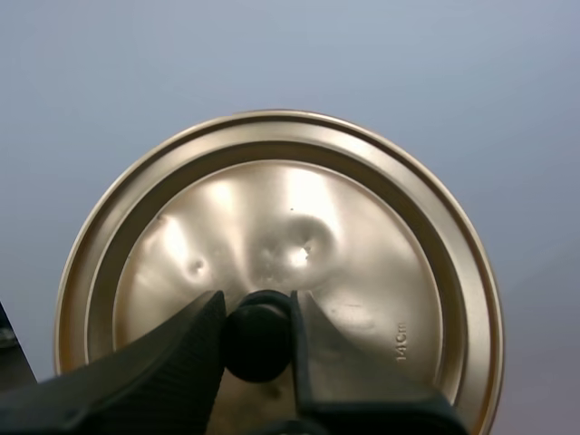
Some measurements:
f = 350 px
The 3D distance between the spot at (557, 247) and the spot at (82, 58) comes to 61.4 centimeters.
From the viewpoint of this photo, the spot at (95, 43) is 37.7 centimeters away.
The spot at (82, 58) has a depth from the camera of 38.1 centimeters.
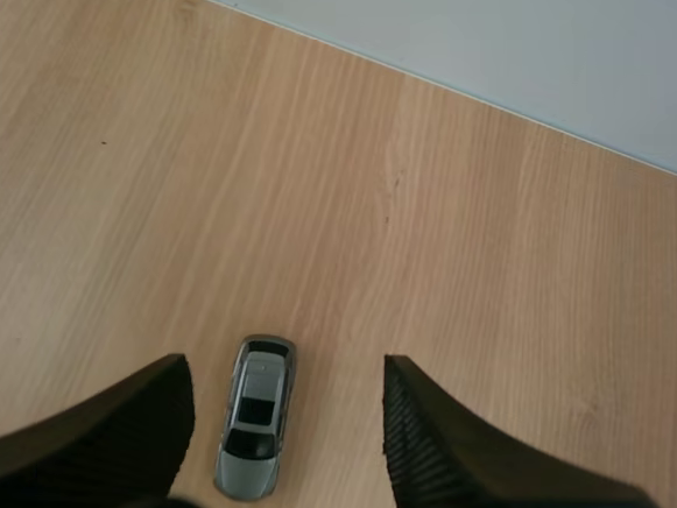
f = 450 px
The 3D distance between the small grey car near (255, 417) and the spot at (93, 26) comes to 21.5 centimeters.
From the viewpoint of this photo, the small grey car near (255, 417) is 18.3 centimeters away.
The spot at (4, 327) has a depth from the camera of 19.2 centimeters.
